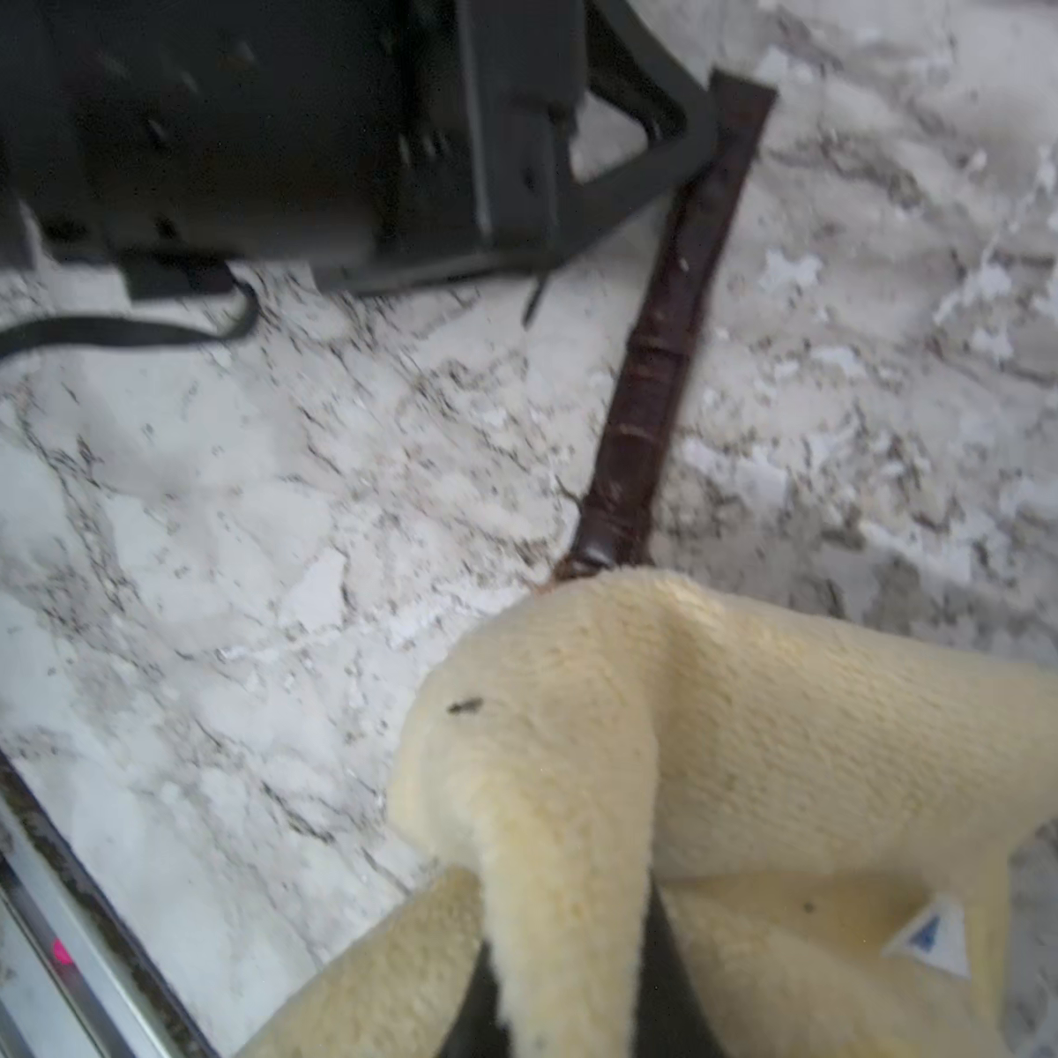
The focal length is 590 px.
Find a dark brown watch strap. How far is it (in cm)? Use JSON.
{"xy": [611, 534], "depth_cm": 15.8}
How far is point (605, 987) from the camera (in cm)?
6.0
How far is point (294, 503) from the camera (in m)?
0.191
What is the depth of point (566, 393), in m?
0.171
